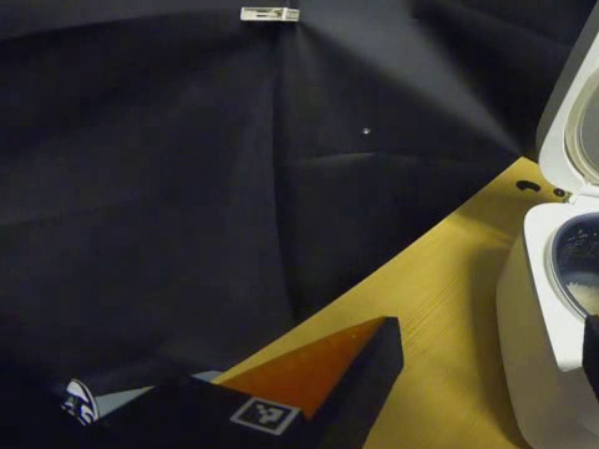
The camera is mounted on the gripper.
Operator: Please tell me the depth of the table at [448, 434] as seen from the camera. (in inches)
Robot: 11.8 inches.
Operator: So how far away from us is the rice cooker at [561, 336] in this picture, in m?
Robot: 0.233 metres.
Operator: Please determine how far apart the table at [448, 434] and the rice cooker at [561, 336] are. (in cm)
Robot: 15.3 centimetres.
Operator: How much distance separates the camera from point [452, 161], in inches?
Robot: 29.6 inches.
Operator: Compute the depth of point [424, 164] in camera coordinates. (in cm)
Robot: 76.8 centimetres.
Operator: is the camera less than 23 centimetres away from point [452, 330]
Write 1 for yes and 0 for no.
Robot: 0
